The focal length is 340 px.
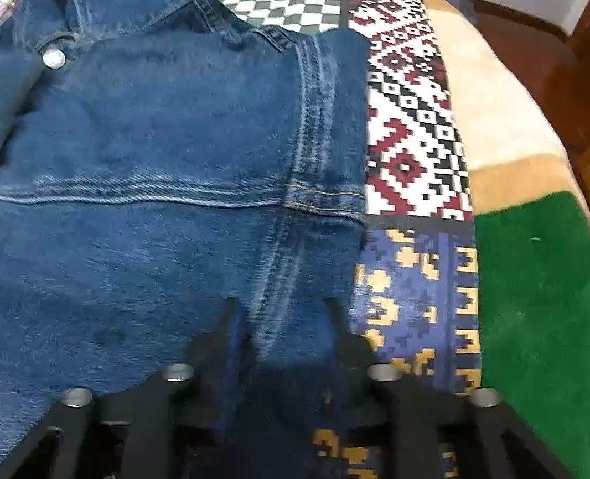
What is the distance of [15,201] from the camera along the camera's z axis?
14.6 centimetres

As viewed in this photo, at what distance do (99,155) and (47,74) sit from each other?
118 mm

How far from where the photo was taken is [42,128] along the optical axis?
0.167m

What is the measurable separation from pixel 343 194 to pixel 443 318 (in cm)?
6.6

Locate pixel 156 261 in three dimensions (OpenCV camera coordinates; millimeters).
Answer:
(-55, 9, 128)

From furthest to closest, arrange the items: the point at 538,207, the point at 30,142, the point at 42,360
the point at 30,142
the point at 538,207
the point at 42,360

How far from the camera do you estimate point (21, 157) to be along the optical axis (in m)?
0.158

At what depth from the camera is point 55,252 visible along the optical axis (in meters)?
0.128

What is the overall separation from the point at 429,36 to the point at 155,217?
0.224 meters

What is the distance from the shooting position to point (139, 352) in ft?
0.365

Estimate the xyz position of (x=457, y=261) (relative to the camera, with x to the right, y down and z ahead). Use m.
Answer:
(0.071, 0.011, 0.137)

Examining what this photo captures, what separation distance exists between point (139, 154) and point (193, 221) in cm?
5.3

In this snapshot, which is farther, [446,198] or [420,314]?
[446,198]

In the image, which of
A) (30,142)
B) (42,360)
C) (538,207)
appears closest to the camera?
(42,360)

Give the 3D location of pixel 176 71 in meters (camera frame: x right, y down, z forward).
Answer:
(-0.074, -0.104, 0.184)

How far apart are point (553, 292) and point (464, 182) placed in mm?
71

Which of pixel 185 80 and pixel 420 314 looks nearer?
pixel 420 314

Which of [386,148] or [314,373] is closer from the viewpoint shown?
[314,373]

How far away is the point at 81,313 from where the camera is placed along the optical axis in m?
0.114

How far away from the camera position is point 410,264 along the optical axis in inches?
5.45

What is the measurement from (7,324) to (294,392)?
0.124 metres

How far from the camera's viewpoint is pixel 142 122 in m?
0.166

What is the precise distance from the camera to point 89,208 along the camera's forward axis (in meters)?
0.141
